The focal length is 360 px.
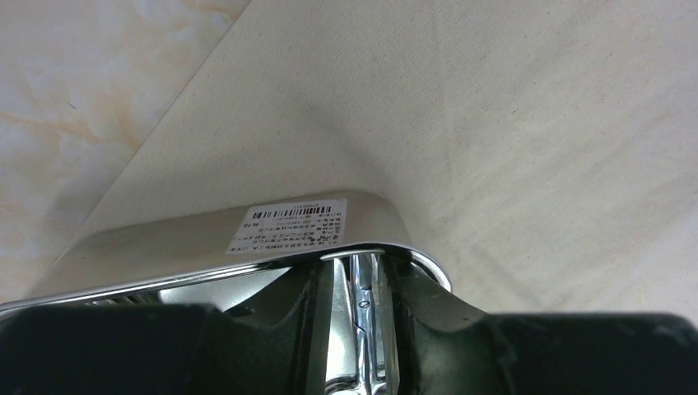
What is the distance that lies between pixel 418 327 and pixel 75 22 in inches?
5.14

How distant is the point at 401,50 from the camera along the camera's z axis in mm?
122

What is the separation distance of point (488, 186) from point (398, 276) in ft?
0.251

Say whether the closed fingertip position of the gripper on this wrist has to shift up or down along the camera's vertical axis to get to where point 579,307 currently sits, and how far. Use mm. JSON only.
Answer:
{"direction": "down", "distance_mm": 44}

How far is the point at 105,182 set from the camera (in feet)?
0.438

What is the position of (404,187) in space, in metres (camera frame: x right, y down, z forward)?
(0.021, -0.004, 0.149)

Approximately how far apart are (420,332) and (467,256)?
120 millimetres

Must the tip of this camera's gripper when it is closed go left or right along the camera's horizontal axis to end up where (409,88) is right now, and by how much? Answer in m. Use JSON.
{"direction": "right", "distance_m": 0.020}

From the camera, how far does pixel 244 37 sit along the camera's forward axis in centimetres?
11.4

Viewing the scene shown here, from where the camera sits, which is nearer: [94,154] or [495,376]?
[495,376]

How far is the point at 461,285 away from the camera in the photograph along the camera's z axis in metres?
0.183

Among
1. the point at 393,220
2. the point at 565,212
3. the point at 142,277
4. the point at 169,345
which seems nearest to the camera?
the point at 169,345

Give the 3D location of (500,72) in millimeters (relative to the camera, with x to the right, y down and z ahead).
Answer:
(54, -46, 130)

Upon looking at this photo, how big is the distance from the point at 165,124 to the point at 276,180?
1.73 inches

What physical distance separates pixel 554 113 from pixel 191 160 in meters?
0.142

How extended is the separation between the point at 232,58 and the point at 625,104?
0.500 feet

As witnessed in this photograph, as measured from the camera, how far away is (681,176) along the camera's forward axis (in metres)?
0.165

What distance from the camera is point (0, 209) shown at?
0.134m

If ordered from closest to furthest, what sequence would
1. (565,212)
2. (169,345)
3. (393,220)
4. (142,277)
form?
(169,345) < (142,277) < (393,220) < (565,212)

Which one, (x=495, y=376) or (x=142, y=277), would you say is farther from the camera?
(x=142, y=277)

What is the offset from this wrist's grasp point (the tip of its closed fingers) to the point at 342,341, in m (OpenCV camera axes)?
(-0.007, 0.060, 0.047)

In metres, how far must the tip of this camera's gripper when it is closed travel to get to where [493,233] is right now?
0.068

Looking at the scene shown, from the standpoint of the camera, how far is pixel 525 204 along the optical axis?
0.162 m

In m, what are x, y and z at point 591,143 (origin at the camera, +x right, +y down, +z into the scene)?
(0.101, -0.023, 0.150)

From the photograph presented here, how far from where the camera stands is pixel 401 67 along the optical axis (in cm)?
12.5

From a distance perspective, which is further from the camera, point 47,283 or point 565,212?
point 565,212

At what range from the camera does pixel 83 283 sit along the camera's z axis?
0.367 feet
